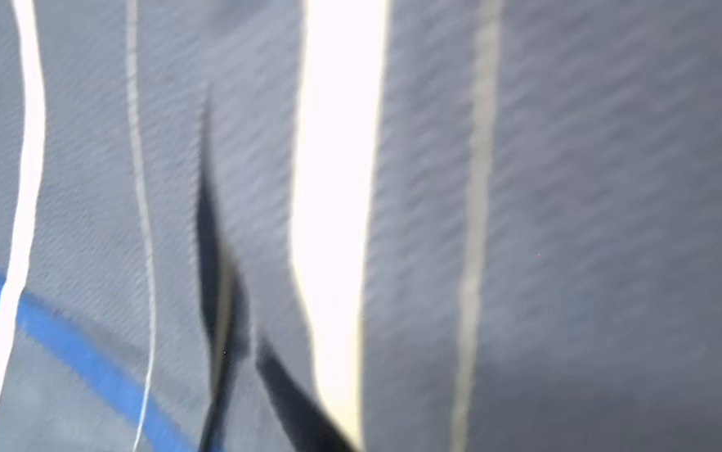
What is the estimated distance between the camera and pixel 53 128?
0.123 meters

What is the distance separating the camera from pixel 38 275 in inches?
5.30

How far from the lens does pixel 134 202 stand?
0.384ft

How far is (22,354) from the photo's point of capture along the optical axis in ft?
0.464

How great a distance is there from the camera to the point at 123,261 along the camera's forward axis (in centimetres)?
12.2

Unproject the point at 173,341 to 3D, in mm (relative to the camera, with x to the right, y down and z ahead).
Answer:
(-41, 23, 121)

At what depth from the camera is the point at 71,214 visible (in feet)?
0.411

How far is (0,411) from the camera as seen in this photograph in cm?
15.0

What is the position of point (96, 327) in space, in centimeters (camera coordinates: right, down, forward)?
(-6.3, 2.2, 13.0)

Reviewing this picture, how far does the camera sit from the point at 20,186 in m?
0.131

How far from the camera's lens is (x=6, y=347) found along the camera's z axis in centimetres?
14.4
